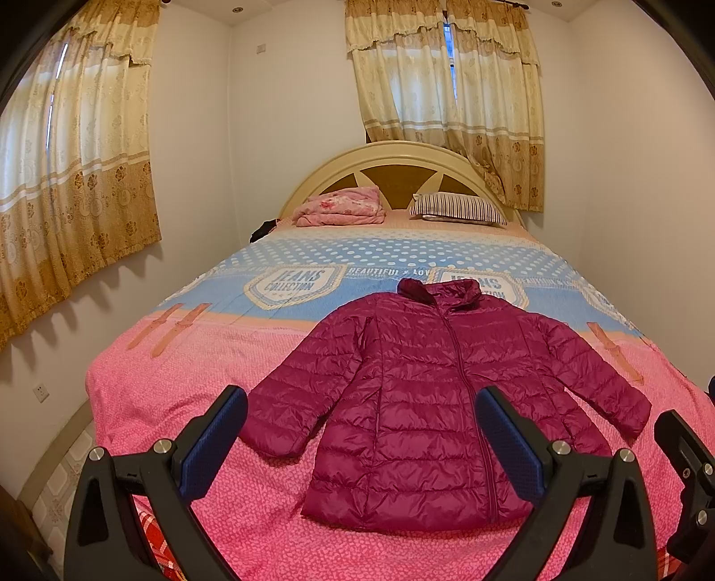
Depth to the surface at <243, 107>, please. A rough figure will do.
1.75 m

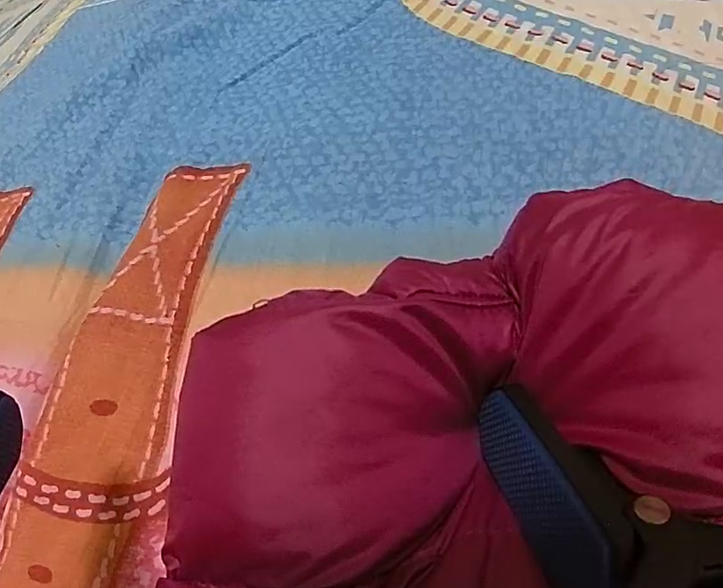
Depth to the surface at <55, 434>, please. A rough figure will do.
0.14 m

